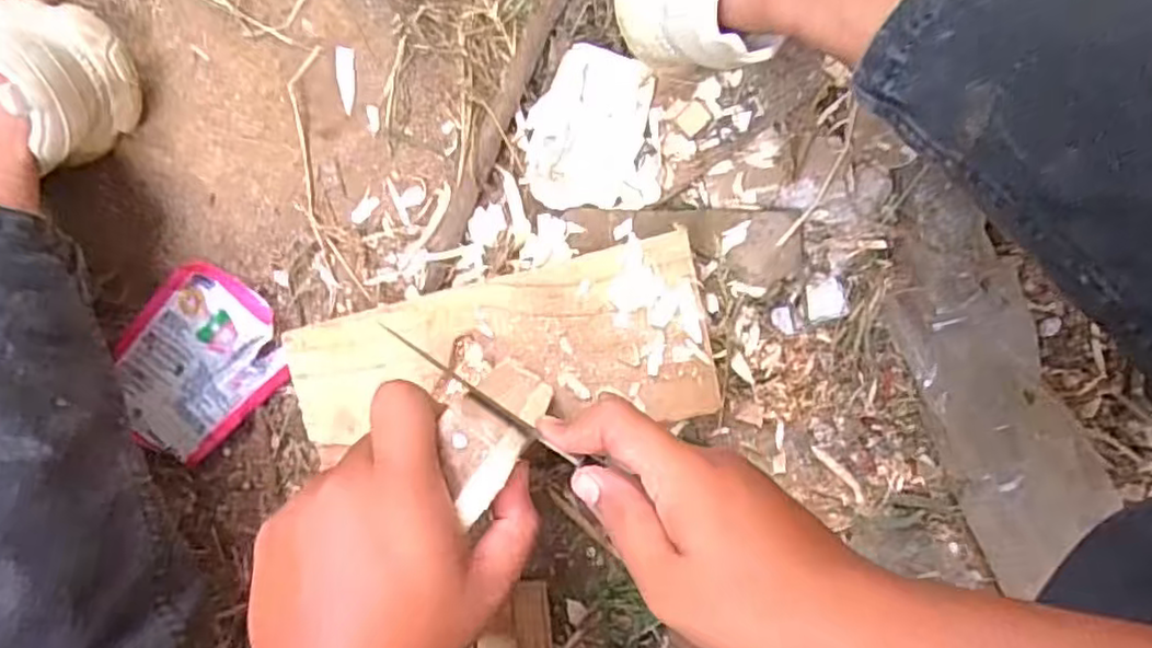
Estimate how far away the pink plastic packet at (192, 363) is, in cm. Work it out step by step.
Endpoints: (135, 436), (268, 303)
True size ≈ 13.3 cm
Apparent size = sqrt((268 - 135)^2 + (436 - 303)^2) = 188 px
Focal length ≈ 730 px
Distance from the camera = focal length * true size / apparent size = 730 * 13.3 / 188 = 51.6 cm
